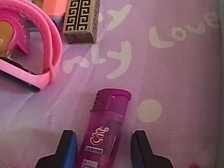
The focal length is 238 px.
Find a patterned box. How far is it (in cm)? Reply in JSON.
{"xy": [84, 0], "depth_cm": 16.1}
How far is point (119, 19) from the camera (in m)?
0.17
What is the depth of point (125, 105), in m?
0.13
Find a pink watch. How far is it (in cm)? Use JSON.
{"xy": [15, 71], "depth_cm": 12.6}
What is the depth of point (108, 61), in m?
0.15
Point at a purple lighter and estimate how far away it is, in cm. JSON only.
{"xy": [100, 160], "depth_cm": 11.1}
